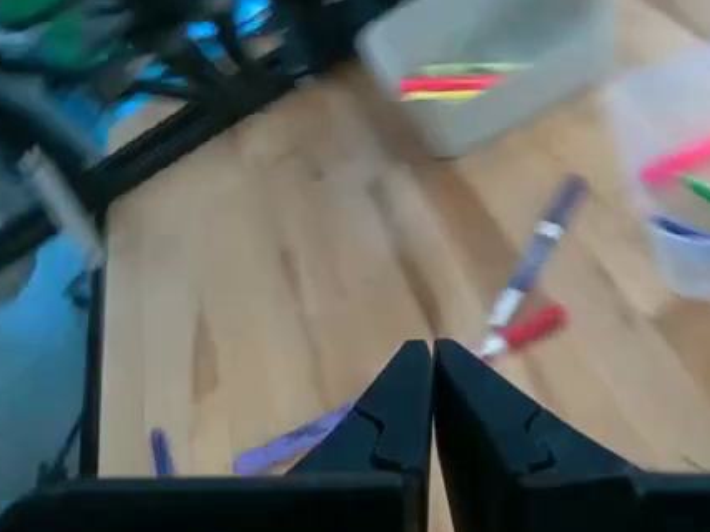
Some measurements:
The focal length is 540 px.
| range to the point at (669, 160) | 15.2 in. |
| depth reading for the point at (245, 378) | 18.1 in. |
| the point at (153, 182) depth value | 27.3 in. |
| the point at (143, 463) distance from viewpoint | 18.1 in. |
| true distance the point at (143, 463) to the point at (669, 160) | 19.0 in. |
